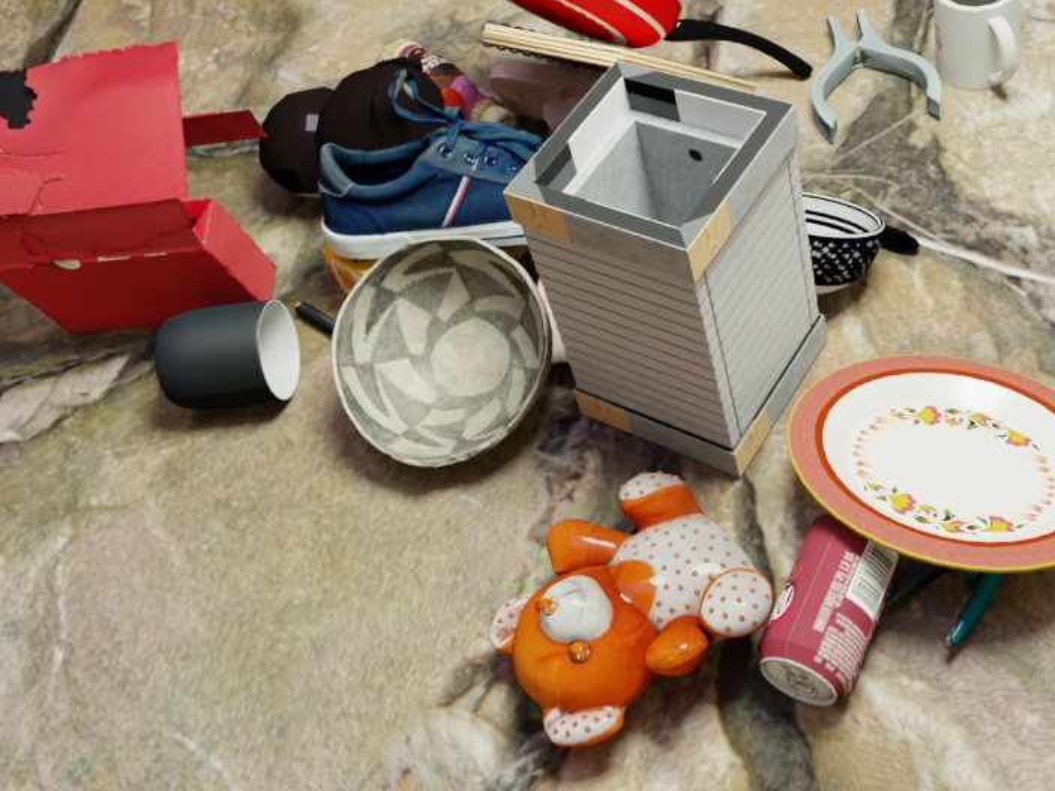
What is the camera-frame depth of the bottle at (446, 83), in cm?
134.9
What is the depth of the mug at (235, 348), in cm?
116.3
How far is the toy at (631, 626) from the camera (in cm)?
90.7
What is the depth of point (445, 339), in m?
1.046
